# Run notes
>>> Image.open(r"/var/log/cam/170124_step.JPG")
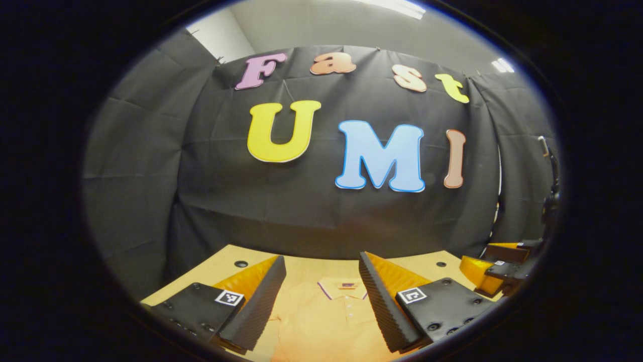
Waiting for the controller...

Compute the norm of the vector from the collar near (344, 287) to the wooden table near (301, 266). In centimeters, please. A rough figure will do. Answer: I get 22 cm.
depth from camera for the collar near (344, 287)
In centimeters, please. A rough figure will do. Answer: 44 cm or so.
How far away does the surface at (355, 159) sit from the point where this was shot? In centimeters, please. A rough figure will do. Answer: Its depth is about 66 cm.
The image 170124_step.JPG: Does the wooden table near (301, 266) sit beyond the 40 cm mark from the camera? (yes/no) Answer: yes
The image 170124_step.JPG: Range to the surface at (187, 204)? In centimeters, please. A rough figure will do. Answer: I'd estimate 70 cm.
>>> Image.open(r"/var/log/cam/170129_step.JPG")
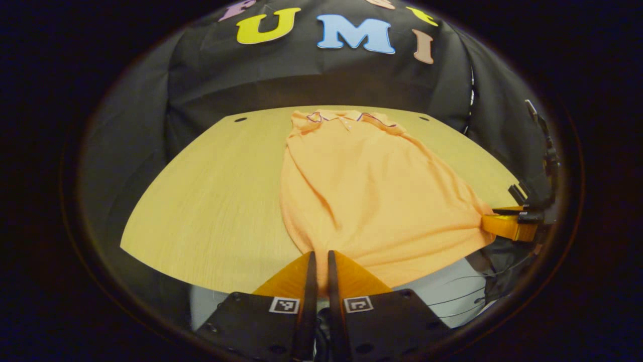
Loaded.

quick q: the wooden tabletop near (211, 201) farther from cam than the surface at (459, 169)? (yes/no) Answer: no
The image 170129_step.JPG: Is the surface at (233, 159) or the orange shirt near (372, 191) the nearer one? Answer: That's the orange shirt near (372, 191).
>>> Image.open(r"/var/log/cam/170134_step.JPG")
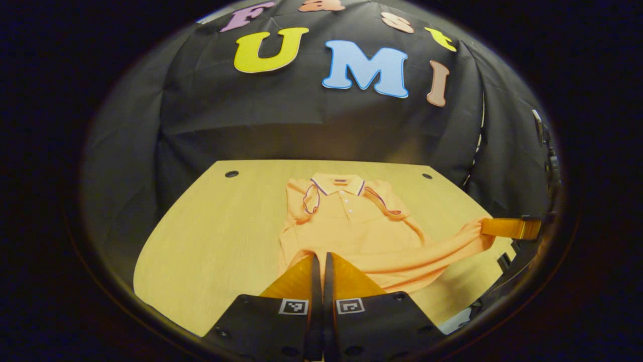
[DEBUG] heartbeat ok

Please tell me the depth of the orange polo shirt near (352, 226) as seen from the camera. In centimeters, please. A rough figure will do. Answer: I'd estimate 37 cm.
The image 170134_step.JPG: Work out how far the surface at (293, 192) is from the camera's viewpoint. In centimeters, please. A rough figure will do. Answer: About 48 cm from the camera.
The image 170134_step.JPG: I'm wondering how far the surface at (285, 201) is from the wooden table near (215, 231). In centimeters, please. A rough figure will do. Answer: The distance is about 22 cm.
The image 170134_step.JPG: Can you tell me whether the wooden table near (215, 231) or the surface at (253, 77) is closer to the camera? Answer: Closer: the wooden table near (215, 231)
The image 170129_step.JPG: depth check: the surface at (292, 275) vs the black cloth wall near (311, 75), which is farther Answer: The black cloth wall near (311, 75) is further.
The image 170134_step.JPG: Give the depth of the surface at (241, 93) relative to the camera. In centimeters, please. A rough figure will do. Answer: Close to 53 cm.
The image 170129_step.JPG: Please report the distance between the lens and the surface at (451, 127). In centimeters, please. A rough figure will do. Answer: 75 cm from the camera.
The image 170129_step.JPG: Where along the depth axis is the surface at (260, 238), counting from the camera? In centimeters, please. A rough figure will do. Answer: Depth: 17 cm.
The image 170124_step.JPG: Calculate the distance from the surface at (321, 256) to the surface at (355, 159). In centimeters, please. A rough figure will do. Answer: About 51 cm, straight-line.
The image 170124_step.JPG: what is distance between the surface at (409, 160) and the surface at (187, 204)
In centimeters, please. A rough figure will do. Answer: Somewhere around 121 cm.
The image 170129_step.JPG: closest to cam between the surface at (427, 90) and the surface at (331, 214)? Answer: The surface at (331, 214) is closer.
